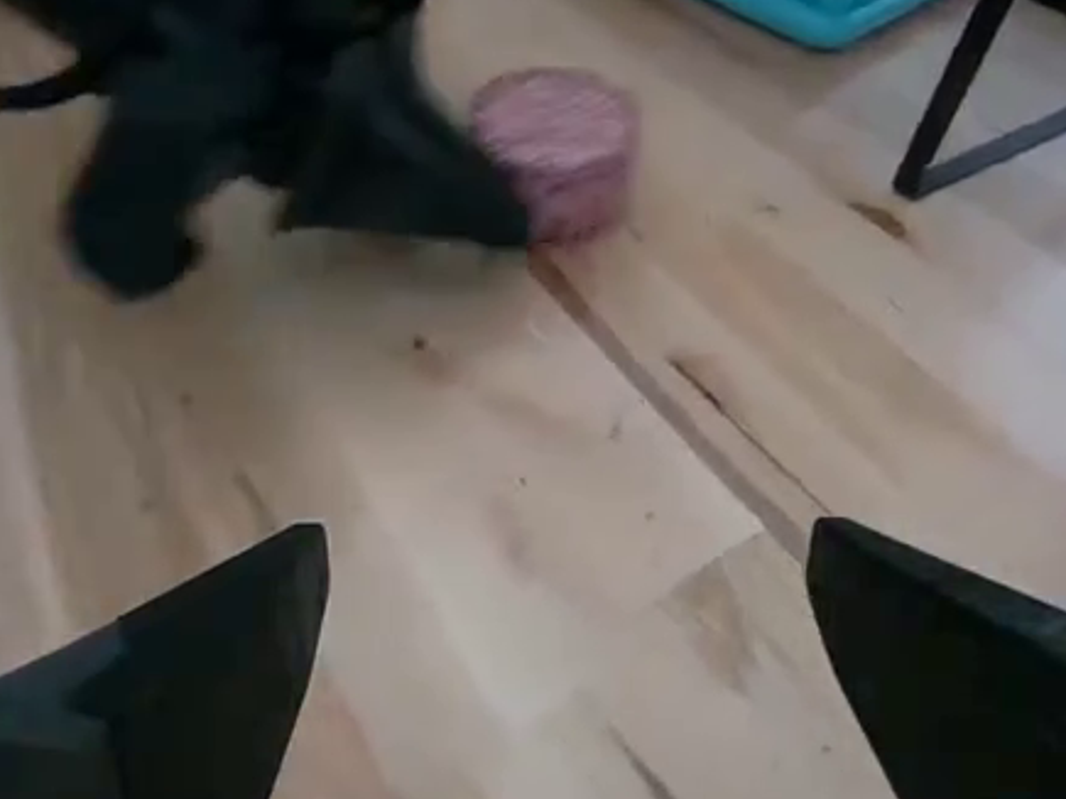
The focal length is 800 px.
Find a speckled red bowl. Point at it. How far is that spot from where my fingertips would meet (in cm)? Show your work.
Where the fingertips would meet: at (571, 550), depth ≈ 10.9 cm
Speckled red bowl: at (555, 123), depth ≈ 27.9 cm
Ahead = object depth − fingertip depth = 27.9 − 10.9 = 17.0 cm
Right of the fingertips ≈ 1.1 cm
Down from the fingertips ≈ -12.1 cm
Straight-line distance = √(ahead² + right² + down²) = √(17.0² + 1.1² + (-12.1)²) = 20.9 cm
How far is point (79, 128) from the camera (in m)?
0.34
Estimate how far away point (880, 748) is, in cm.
9.1
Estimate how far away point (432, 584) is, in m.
0.21
